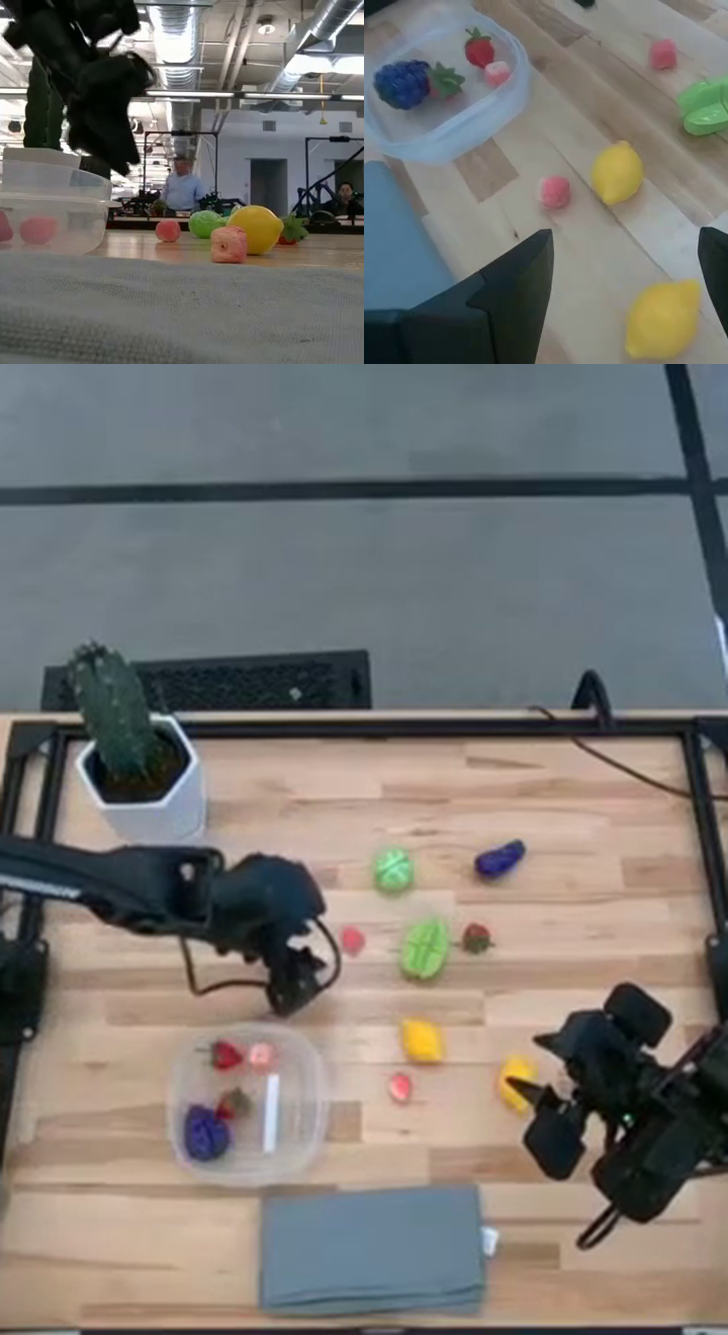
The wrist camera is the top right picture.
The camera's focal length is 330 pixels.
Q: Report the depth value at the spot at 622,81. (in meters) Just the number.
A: 0.343
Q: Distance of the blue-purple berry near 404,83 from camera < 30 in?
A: yes
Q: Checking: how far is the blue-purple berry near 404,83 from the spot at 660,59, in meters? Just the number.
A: 0.268
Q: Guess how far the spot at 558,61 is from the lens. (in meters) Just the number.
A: 0.383
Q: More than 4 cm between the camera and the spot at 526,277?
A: yes
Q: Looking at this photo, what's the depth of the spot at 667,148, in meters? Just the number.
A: 0.290
